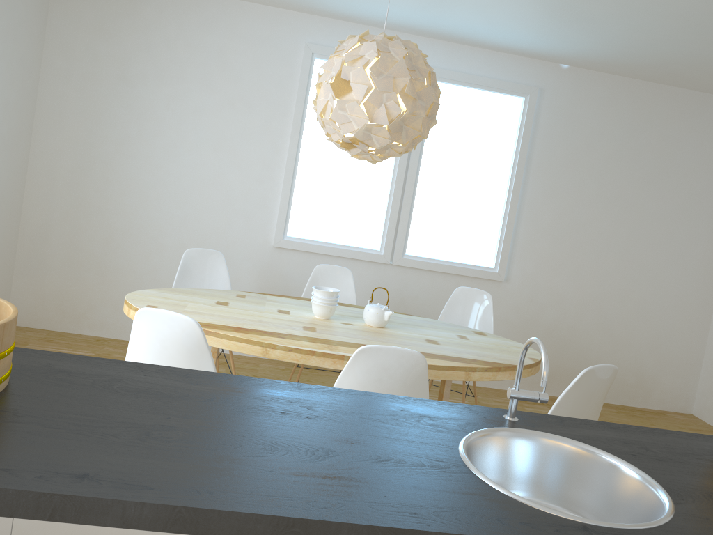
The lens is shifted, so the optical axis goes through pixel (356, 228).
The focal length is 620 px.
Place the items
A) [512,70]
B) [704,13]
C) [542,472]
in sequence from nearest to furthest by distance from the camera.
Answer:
1. [542,472]
2. [704,13]
3. [512,70]

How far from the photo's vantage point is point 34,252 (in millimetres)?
4640

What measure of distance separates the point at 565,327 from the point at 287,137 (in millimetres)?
2769

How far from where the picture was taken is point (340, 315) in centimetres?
346

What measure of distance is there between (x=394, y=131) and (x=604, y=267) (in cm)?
304

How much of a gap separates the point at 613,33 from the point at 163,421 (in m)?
3.84

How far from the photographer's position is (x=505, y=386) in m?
5.13

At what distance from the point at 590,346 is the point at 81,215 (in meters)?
4.23

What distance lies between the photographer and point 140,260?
473cm

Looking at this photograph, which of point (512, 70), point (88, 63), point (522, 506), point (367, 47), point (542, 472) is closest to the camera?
point (522, 506)

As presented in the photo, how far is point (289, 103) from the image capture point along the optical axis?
187 inches

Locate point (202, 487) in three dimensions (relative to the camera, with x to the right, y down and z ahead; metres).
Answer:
(-0.23, 0.39, 0.93)

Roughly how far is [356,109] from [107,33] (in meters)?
2.69

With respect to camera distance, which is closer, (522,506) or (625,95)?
(522,506)

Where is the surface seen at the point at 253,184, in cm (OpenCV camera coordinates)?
(-80, -34, 478)

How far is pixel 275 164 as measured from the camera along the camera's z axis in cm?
478

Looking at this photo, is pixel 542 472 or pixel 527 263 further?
pixel 527 263

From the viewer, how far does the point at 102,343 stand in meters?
4.58

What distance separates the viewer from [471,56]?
488 cm

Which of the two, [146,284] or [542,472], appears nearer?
[542,472]

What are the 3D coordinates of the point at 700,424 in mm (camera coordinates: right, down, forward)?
(2823, 1609, 5063)

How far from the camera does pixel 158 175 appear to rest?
185 inches

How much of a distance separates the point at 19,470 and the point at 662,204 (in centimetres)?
526
